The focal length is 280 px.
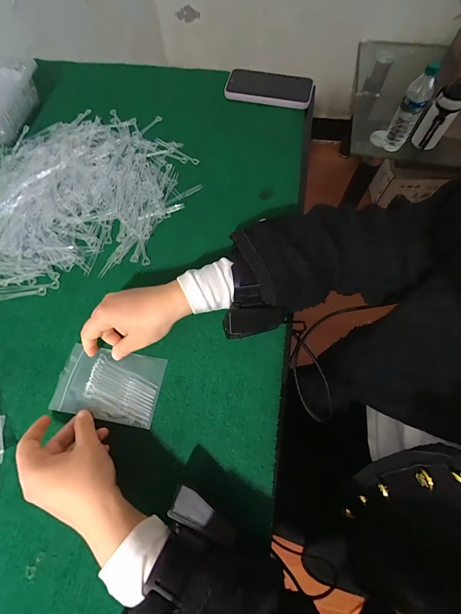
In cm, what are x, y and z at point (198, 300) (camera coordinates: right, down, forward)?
(-3.6, -0.7, 31.2)

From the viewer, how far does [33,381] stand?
0.35 metres

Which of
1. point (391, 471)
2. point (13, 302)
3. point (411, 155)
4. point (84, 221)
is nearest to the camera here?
point (391, 471)

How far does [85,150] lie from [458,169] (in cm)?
106.1

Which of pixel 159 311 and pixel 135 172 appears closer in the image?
pixel 159 311

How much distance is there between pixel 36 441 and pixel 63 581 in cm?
13.8

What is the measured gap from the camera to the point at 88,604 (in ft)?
0.89

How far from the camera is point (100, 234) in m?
0.42

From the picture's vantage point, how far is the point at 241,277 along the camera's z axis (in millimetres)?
319

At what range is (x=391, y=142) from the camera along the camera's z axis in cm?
86.9

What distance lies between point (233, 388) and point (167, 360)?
90mm

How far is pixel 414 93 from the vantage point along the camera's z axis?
735mm

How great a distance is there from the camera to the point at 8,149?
48.2 cm

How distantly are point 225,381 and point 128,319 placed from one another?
0.14 m

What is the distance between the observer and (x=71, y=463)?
0.836ft

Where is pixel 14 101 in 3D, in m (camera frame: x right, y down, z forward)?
(-0.358, -0.340, 0.467)

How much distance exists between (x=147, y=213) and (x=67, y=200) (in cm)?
12.7

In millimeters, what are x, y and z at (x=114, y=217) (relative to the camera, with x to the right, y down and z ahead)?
(-177, -137, 429)

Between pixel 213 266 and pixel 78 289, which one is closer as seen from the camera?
pixel 213 266

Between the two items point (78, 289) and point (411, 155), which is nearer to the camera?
point (78, 289)

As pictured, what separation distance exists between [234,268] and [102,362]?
202 mm

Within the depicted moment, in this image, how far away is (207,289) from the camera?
0.31 m

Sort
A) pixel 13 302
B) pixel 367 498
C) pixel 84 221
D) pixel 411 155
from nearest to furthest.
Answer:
pixel 367 498 → pixel 13 302 → pixel 84 221 → pixel 411 155
